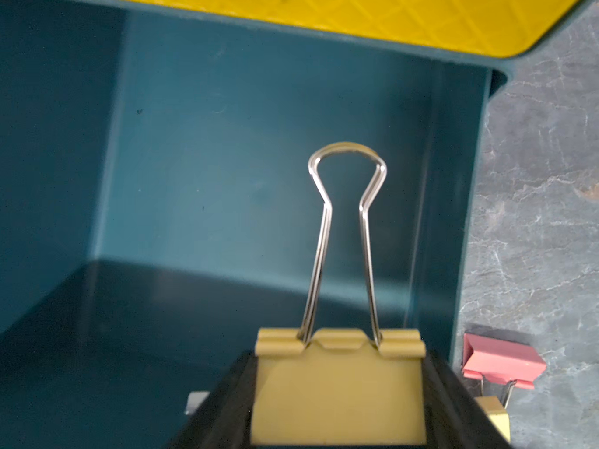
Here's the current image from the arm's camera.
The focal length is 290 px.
Operator: From the wrist camera, does the pink clip show up left or right of the gripper?
Robot: Right, I think.
Operator: How much more forward travel do the fingers need to be level with the pink clip? Use mm.
Robot: Approximately 79 mm.
